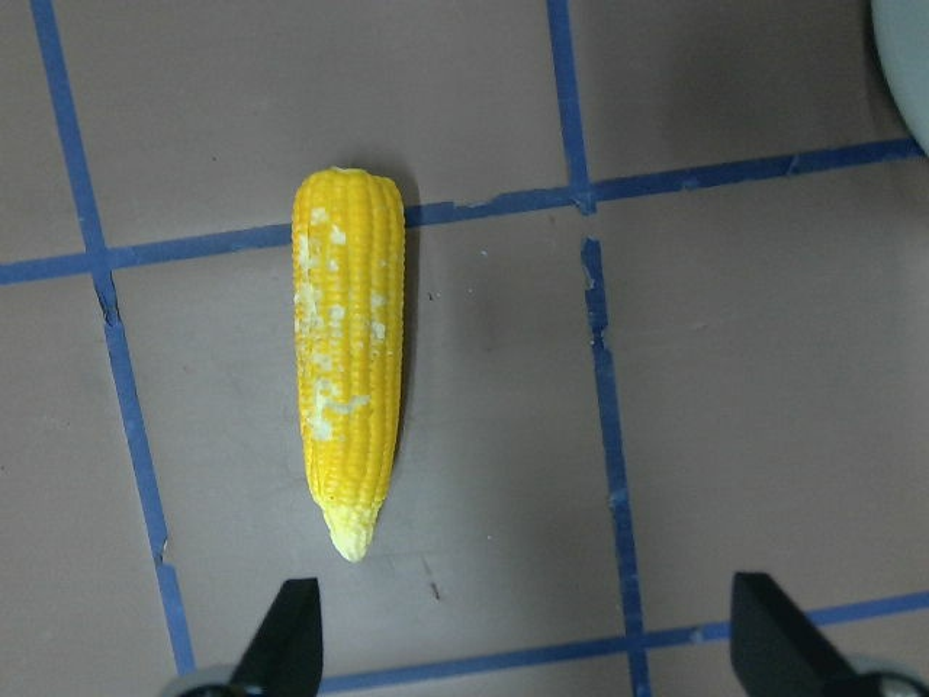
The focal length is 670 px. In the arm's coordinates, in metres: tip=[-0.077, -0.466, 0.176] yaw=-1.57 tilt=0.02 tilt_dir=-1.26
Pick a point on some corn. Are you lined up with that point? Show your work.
Corn: pixel (346, 209)
Spot straight below the gripper: (487, 425)
Offset right in the picture ≈ -0.059 m
Offset up in the picture ≈ 0.104 m
Picture right, in the arm's axes = (cos(yaw), sin(yaw)) = (cos(-1.57), sin(-1.57)) = (0.001, -1.000)
Picture up, in the arm's axes = (-sin(yaw), cos(yaw)) = (1.000, 0.001)
Move = offset right × picture right + offset up × picture up = -0.059 × (0.001, -1.000) + 0.104 × (1.000, 0.001) = (0.104, 0.059) m
Goal = tip + move = (-0.077, -0.466) + (0.104, 0.059) = (0.027, -0.407) m
Distance to move = √(0.104² + 0.059²) = 0.120 m
Lined up (within 0.02 m)? 0.120 ≥ 0.02, so no
